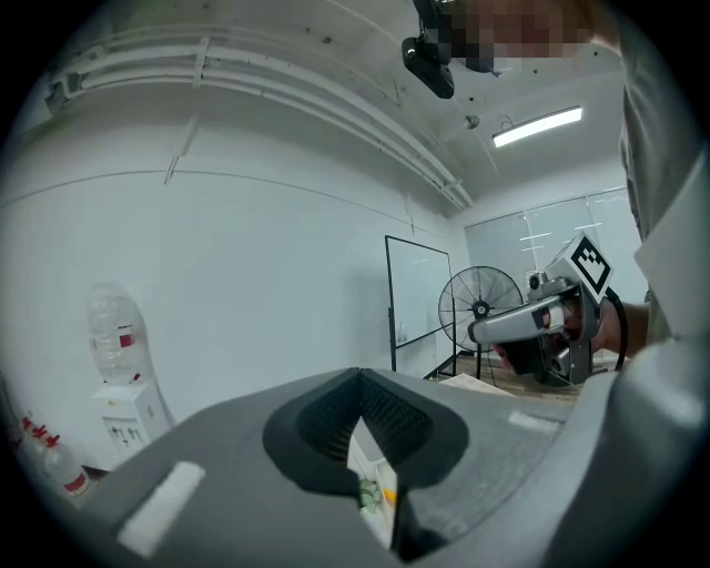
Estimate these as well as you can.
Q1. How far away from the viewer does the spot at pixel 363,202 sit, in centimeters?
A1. 151.8cm.

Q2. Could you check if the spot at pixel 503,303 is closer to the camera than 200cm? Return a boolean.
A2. True

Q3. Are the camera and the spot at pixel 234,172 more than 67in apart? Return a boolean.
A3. False

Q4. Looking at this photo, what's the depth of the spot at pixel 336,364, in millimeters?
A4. 1172mm.

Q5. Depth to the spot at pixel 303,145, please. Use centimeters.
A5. 119.8cm.

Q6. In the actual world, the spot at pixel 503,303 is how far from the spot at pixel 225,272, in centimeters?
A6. 196.0cm.

